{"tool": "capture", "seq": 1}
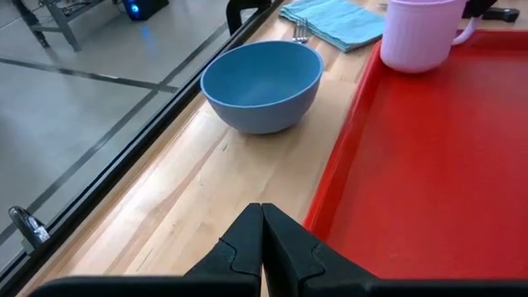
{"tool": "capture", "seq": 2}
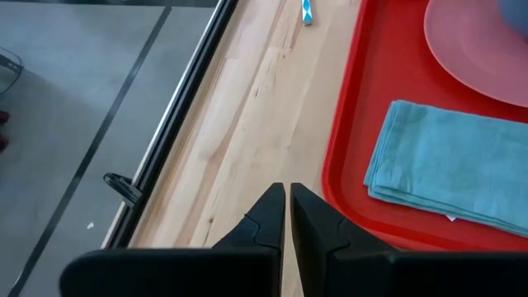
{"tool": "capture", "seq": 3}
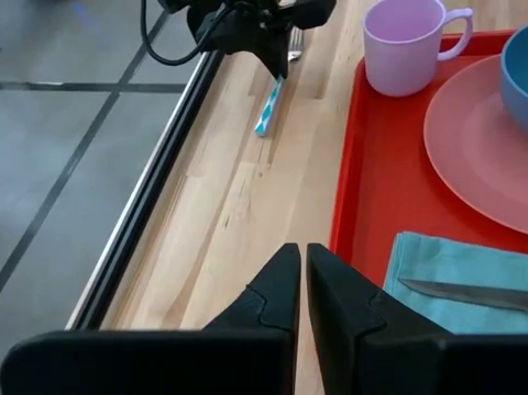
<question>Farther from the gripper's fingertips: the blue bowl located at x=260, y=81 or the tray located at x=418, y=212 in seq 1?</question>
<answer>The blue bowl</answer>
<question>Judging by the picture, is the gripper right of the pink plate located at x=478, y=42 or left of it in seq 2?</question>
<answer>Left</answer>
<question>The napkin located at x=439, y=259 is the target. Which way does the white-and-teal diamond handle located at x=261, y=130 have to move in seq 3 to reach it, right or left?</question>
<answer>Right</answer>
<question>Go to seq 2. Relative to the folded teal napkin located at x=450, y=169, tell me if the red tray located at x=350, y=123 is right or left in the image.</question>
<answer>Left</answer>
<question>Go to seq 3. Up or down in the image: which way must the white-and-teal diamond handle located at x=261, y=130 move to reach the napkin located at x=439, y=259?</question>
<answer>Down</answer>
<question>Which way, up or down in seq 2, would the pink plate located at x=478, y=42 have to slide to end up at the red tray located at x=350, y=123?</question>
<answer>Down</answer>
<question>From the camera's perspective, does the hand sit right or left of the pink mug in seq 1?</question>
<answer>Left</answer>
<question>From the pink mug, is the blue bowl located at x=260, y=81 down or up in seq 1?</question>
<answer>Down</answer>
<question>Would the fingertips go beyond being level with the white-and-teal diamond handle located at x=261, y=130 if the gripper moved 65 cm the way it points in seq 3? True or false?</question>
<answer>True</answer>
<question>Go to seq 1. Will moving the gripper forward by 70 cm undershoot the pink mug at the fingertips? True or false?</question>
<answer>False</answer>
